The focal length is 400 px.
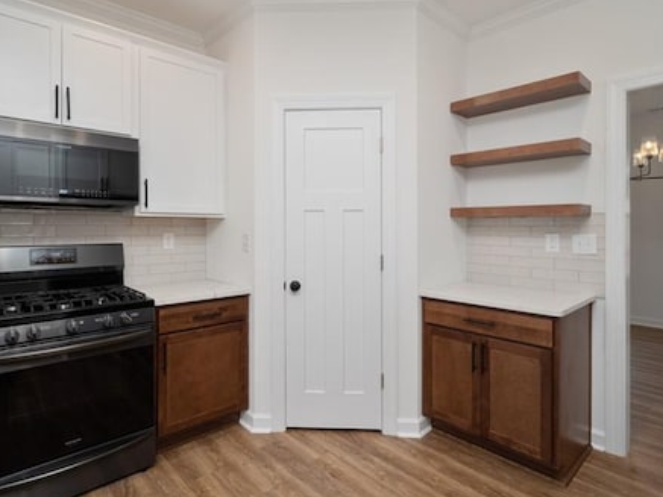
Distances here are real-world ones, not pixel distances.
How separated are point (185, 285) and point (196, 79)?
1.46m

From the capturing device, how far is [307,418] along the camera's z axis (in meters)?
2.76

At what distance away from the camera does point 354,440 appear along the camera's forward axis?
2658 mm

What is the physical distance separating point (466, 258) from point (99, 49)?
2.86 meters

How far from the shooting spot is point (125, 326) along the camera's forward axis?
7.12ft

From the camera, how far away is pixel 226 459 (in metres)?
2.42

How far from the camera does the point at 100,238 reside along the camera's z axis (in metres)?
2.66

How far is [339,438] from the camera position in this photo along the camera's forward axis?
2672 mm

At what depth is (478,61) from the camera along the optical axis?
121 inches

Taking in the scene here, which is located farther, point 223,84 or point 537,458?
point 223,84

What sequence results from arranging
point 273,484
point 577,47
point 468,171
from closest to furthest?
1. point 273,484
2. point 577,47
3. point 468,171

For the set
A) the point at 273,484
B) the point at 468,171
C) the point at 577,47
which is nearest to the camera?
the point at 273,484

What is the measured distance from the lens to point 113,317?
2.13 m

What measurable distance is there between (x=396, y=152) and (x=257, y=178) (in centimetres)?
94

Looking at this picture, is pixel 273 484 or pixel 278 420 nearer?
pixel 273 484

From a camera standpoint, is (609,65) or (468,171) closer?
(609,65)

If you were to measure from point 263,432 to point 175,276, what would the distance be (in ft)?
4.15

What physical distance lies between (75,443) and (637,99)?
20.5 feet

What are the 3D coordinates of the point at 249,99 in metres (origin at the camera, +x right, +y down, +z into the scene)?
(-0.56, -1.03, 2.66)

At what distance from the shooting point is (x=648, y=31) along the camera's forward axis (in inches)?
93.1

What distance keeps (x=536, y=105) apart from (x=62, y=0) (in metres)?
3.25

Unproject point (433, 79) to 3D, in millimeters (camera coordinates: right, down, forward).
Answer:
(702, -1182, 2755)

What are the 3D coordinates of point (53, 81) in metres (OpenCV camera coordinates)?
(-1.55, -0.94, 2.12)
